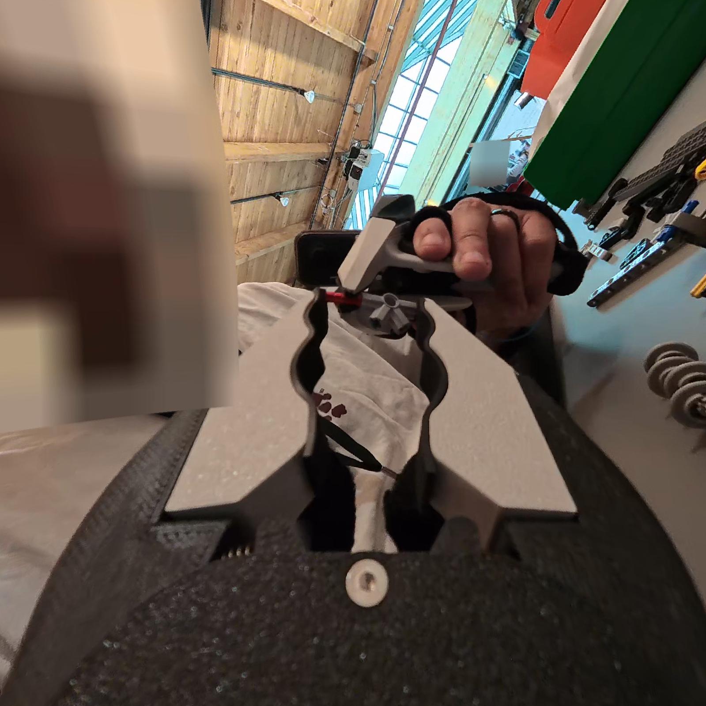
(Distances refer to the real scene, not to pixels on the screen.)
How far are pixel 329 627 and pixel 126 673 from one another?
24 mm

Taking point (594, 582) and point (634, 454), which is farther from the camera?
point (634, 454)

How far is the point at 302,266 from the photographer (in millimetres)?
281

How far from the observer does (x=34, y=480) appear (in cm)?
29.4

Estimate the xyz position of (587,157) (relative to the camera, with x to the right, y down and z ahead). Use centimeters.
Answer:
(29.7, -24.7, 41.5)

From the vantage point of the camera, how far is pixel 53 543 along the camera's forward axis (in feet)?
0.84

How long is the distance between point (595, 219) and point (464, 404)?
1.384ft

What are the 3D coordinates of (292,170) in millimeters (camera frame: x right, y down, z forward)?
(-778, -2488, 4735)

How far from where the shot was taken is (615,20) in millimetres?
363

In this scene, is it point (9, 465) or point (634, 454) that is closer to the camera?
point (634, 454)

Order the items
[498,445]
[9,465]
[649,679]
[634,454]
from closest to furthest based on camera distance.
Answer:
1. [649,679]
2. [498,445]
3. [634,454]
4. [9,465]

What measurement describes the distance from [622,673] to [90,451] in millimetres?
371

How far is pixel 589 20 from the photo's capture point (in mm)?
972

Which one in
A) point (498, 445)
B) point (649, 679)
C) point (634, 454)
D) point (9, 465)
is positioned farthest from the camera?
point (9, 465)

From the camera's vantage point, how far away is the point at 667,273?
0.20m

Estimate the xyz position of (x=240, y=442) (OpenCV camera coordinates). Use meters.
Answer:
(-0.023, 0.018, 0.078)

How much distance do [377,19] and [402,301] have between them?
5.87 meters

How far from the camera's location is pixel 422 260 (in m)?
0.17

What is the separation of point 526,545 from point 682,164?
1.108 ft

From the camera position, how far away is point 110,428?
0.34 m

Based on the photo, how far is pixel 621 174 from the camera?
409 mm

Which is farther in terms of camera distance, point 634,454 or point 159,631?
point 634,454

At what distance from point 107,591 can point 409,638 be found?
0.04 meters
